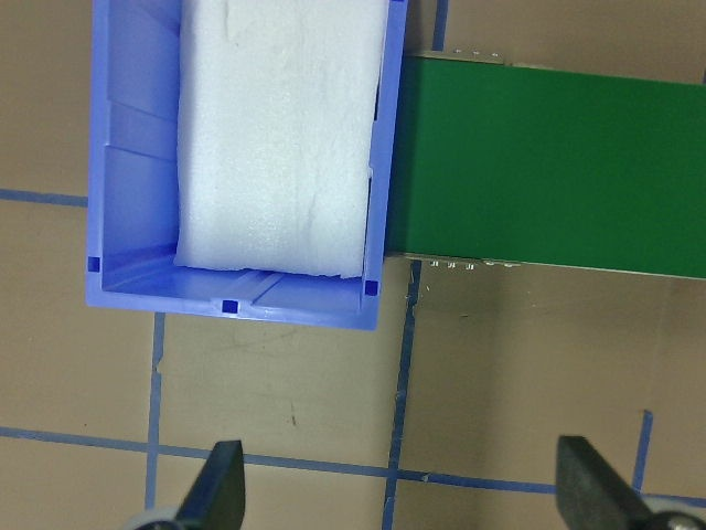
The spot at 547,275 sits 0.490 meters from the camera.
Of the pair the spot at 467,147 and the spot at 676,394, the one farther out is the spot at 676,394.
The distance from the camera to the spot at 386,282 exceeds that to the spot at 565,448 by 0.364 meters.
The actual distance between the spot at 676,394 and the spot at 467,147 is close to 0.328 meters.
A straight line from the spot at 73,396 to the spot at 547,275 would be 0.483 meters long.
The spot at 73,396 appears at a camera distance of 0.516 meters.
From the viewpoint of this photo, the spot at 236,97 is 0.444 meters away.
